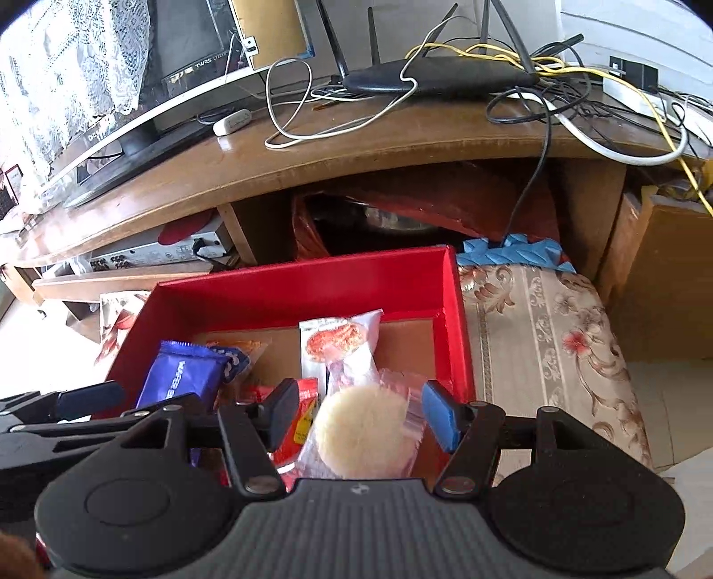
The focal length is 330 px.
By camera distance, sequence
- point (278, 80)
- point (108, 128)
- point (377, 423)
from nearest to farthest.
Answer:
point (377, 423) < point (108, 128) < point (278, 80)

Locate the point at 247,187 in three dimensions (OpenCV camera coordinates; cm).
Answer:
(-9.5, -10.3, 25.7)

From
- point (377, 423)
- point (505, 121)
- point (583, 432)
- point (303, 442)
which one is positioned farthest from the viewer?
point (505, 121)

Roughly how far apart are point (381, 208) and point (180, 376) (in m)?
0.253

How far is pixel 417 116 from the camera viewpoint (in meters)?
0.272

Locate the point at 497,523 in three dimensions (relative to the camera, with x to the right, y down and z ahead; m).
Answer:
(0.023, 0.036, 0.043)

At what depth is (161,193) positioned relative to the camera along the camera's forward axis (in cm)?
30.6

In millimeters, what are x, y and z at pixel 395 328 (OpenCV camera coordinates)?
(29, 16, 276)

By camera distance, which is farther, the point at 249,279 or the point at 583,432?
the point at 249,279

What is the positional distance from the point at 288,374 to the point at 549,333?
0.216 meters

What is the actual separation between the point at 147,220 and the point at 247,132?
186mm

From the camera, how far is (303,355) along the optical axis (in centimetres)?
25.6

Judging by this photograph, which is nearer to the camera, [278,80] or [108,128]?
[108,128]

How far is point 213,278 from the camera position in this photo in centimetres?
27.1

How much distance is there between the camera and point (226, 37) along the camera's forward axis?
31.2 cm

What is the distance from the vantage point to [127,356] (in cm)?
24.0

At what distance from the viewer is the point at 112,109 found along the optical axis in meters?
0.388

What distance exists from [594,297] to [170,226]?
0.481m

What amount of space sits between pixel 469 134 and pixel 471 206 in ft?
0.364

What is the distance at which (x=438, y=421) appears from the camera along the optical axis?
0.108 meters

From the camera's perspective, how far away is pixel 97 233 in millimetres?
295

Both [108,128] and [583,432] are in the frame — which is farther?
[108,128]

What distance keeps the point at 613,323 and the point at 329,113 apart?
0.399 m
